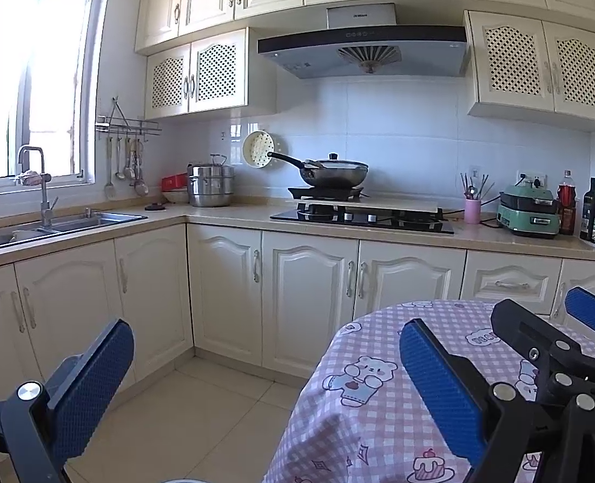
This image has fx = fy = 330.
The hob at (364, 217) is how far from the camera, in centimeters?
approximately 134.1 cm

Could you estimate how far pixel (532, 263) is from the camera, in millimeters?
approximately 996 mm

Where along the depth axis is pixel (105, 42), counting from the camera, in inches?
approximately 56.7 in

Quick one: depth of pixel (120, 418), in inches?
approximately 44.0 in

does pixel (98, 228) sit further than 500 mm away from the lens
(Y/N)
Y

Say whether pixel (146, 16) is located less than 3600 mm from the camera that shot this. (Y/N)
Y

